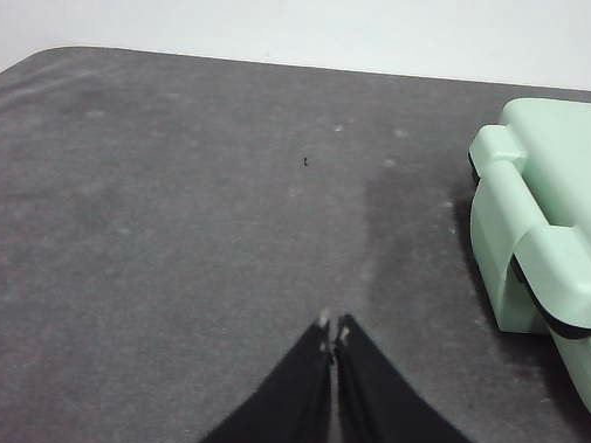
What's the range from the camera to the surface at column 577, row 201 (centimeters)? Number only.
25.6
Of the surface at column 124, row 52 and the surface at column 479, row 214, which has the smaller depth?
surface at column 479, row 214
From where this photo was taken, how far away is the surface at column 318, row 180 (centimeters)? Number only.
43.3
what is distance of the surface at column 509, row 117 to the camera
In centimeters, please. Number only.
35.5
